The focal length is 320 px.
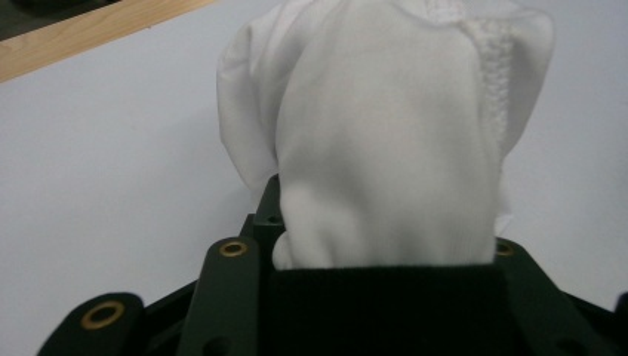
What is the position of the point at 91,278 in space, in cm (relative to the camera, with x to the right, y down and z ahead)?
(-10.9, 4.9, 15.6)

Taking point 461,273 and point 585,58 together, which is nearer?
point 461,273

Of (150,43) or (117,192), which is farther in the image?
(150,43)

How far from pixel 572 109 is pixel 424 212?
221mm

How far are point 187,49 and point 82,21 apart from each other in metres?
0.14

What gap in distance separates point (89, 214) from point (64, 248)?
2.0cm

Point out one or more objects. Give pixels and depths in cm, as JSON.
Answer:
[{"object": "fabric", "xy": [384, 149], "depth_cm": 6.7}]

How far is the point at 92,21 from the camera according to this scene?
0.30 meters

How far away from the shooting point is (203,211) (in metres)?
0.17

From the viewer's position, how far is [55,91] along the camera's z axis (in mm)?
223

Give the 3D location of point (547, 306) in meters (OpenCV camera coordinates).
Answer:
(0.044, 0.024, 0.060)

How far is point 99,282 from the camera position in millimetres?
155

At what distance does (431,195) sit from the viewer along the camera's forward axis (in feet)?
0.21

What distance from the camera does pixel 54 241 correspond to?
0.545 feet

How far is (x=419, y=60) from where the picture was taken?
0.07m

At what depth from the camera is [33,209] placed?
0.576ft

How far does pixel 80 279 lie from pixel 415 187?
0.555 feet
